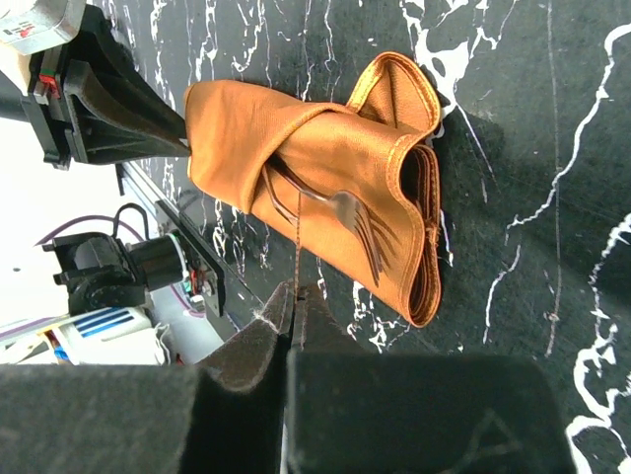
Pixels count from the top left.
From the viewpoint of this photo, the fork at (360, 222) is 22.1 cm away.
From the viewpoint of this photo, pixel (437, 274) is 20.7 cm away.
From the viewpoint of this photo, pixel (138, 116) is 31.8 cm away.
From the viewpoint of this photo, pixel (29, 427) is 3.0 cm away.
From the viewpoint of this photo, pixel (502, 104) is 16.0 cm away.
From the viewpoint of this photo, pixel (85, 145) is 30.9 cm away.
